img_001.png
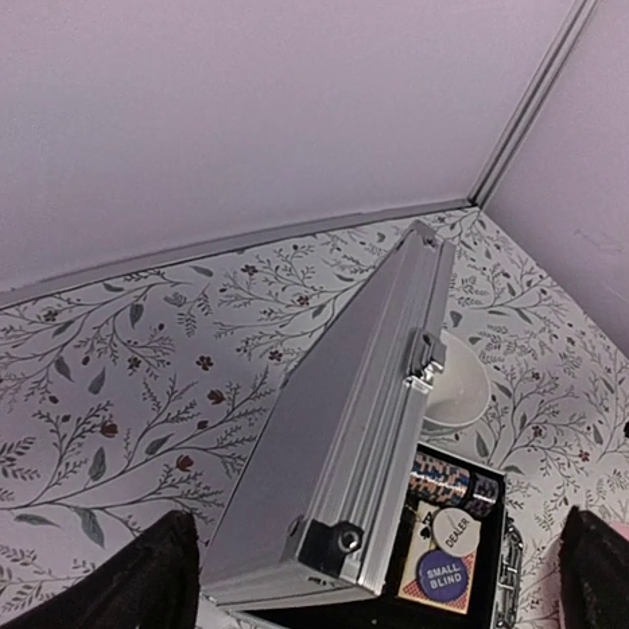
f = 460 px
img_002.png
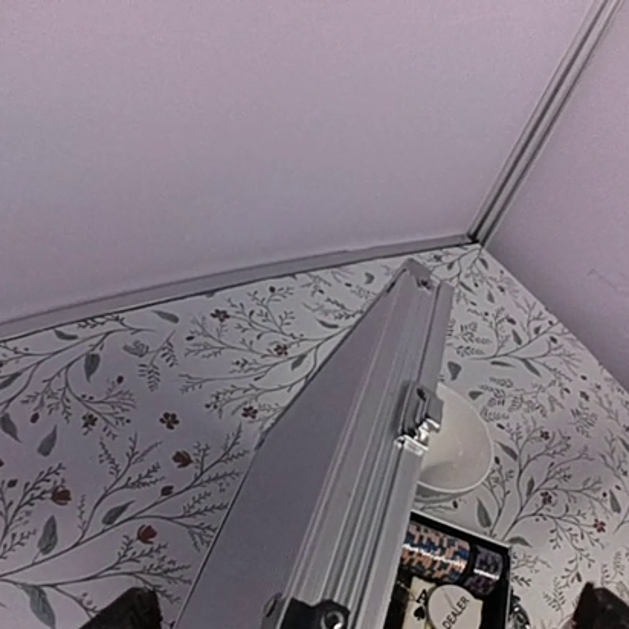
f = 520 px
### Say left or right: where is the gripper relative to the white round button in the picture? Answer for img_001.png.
Left.

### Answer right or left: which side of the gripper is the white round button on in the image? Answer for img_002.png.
Right.

